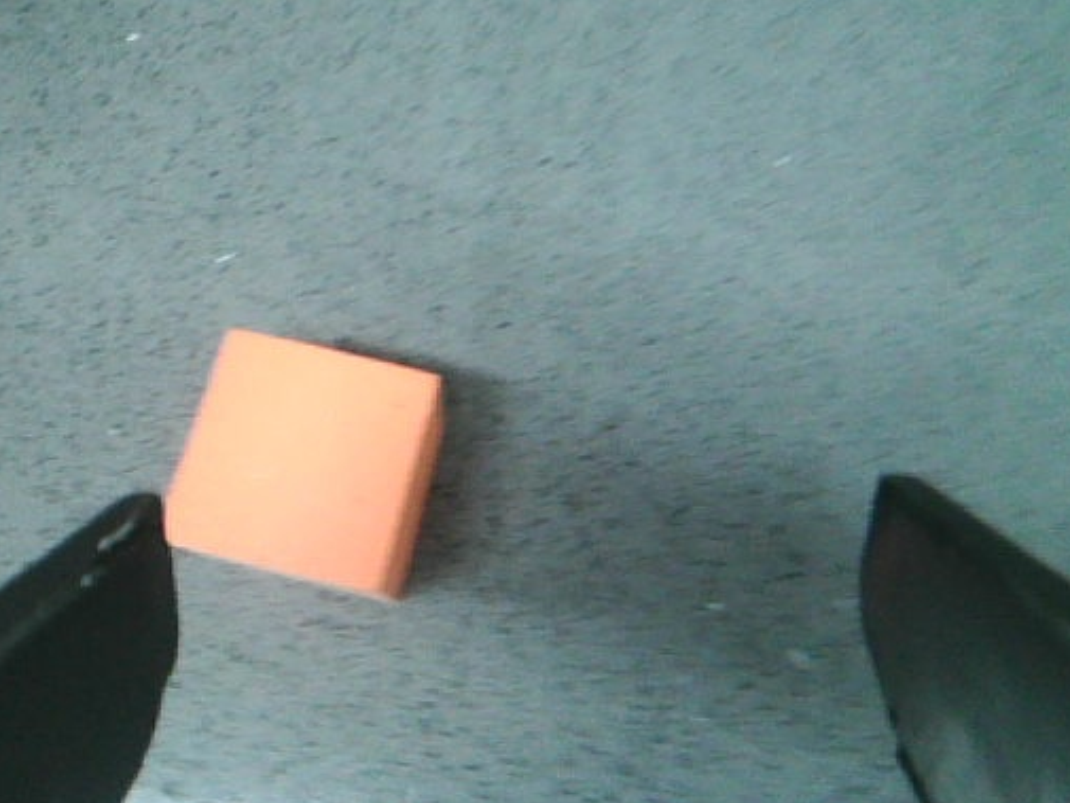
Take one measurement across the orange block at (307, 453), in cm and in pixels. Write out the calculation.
Physical size: about 6.1 cm
Edge pixels: (278, 573), (334, 349)
Size in the image = sqrt((334 - 278)^2 + (573 - 349)^2) = 231 px
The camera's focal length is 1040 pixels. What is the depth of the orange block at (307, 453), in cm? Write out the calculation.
Depth = focal length * physical size / size in the image = 1040 * 6.1 / 231 = 27.5 cm
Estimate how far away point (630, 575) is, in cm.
33.2
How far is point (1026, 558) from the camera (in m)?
0.092
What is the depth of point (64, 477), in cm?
33.3
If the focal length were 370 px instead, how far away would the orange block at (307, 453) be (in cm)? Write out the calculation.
Depth = focal length * physical size / size in the image = 370 * 6.1 / 231 = 9.8 cm
